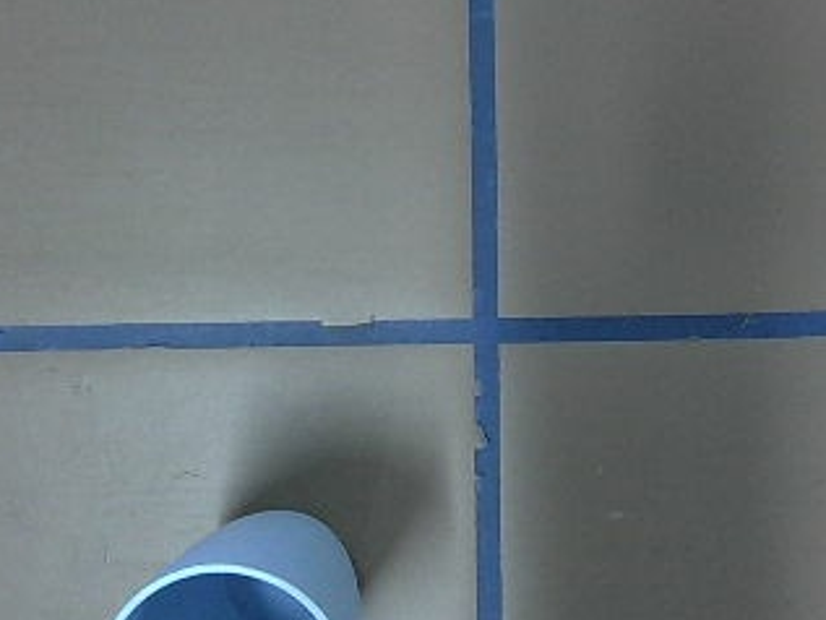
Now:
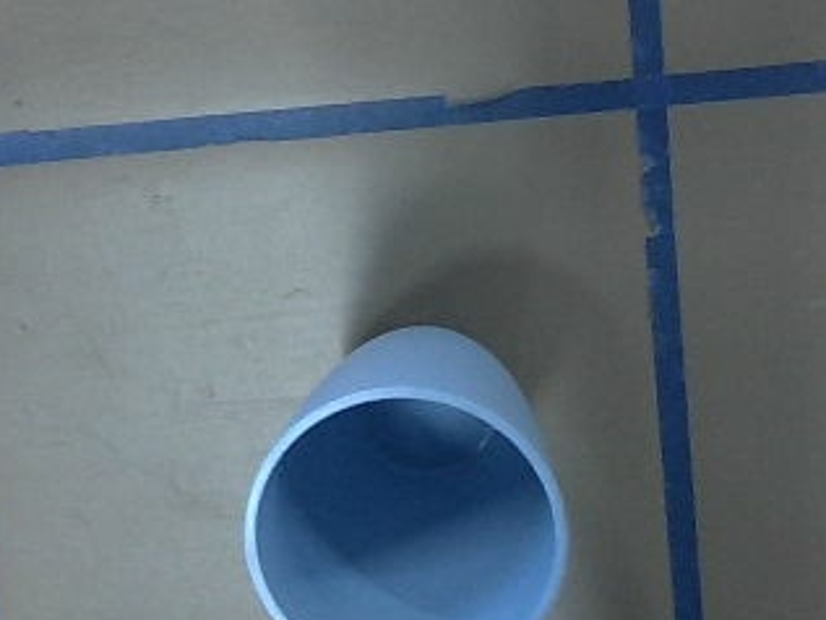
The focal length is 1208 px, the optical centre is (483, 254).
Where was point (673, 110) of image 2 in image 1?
[502, 347]
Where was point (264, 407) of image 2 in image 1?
[150, 568]
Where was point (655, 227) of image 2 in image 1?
[483, 441]
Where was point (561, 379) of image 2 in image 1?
[399, 561]
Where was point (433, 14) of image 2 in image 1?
[315, 257]
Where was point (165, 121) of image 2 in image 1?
[92, 325]
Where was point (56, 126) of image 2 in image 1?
[4, 323]
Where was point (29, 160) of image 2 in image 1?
out of view
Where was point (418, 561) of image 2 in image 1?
out of view
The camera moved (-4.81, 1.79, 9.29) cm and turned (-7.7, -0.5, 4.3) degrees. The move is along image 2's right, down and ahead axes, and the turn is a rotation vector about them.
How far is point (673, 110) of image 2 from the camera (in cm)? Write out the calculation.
Match in image 1: (502, 347)
Lens distortion: small
Without the rotation = (502, 347) rotated by (7.7, 0.5, -4.3) degrees = (513, 182)
Disparity in x = 513 - 673 = -160 px
Pixels from centre = 513 - 483 = 30 px
Depth = (focal length · move right - pixels from centre · move ahead) / disparity = (1208 · (-4.81) - 30 · 9.29) / (-160) = (-5810.48 - 278.7) / (-160) = -6089.18 / (-160) = 38.1 cm
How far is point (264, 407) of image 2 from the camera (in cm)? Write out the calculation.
Match in image 1: (150, 568)
Lens distortion: small
Without the rotation = (150, 568) rotated by (7.7, 0.5, -4.3) degrees = (188, 422)
Disparity in x = 188 - 264 = -76 px
Pixels from centre = 188 - 483 = -295 px
Depth = (focal length · move right - pixels from centre · move ahead) / disparity = (1208 · (-4.81) - (-295) · 9.29) / (-76) = (-5810.48 - (-2740.55)) / (-76) = -3069.93 / (-76) = 40.4 cm
